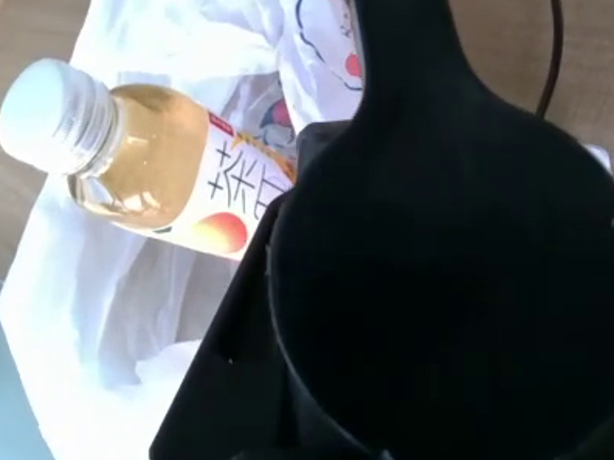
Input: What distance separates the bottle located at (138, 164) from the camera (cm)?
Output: 21.0 centimetres
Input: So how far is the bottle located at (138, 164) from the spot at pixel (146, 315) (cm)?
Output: 18.3 centimetres
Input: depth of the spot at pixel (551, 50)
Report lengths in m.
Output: 0.280 metres
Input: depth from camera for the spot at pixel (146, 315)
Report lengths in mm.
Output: 365 millimetres
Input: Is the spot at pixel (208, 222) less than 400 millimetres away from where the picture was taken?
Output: Yes
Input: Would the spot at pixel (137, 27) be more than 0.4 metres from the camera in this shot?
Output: No
